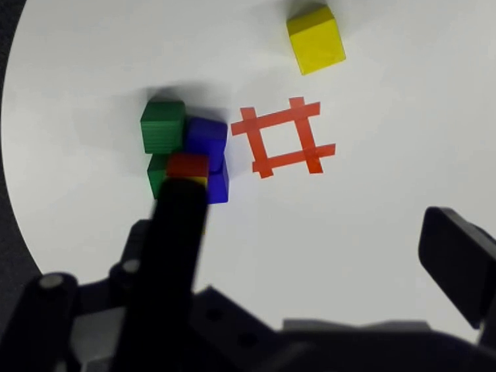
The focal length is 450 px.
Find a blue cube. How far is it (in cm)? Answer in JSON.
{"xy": [205, 142], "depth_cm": 56.1}
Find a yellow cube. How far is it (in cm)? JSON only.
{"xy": [313, 27], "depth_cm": 47.3}
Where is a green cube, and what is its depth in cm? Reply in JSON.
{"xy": [158, 164], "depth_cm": 59.8}
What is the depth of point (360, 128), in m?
0.590
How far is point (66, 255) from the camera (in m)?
0.765
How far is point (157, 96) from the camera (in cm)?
58.6
